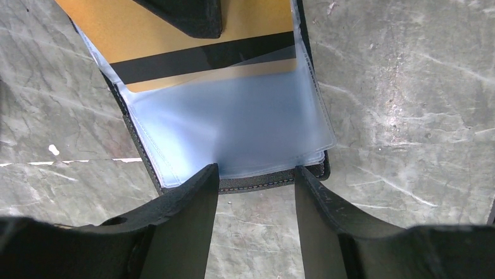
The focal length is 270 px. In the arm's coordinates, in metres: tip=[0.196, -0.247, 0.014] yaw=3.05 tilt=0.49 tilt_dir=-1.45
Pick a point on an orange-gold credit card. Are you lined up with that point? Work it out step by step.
Orange-gold credit card: at (159, 59)
Spot straight below the gripper: (257, 166)
Gap right in the picture ~ -0.044 m
Gap up in the picture ~ 0.059 m
Picture right, in the arm's axes = (cos(yaw), sin(yaw)) = (cos(3.05), sin(3.05)) = (-0.996, 0.091)
Picture up, in the arm's axes = (-sin(yaw), cos(yaw)) = (-0.091, -0.996)
Move = gap right * picture right + gap up * picture up = -0.044 * (-0.996, 0.091) + 0.059 * (-0.091, -0.996) = (0.038, -0.063) m
Target = tip + move = (0.196, -0.247) + (0.038, -0.063) = (0.234, -0.310) m
Distance to move = sqrt(0.038**2 + (-0.063)**2) = 0.074 m
Lined up (within 0.02 m)? 0.074 >= 0.02, so no
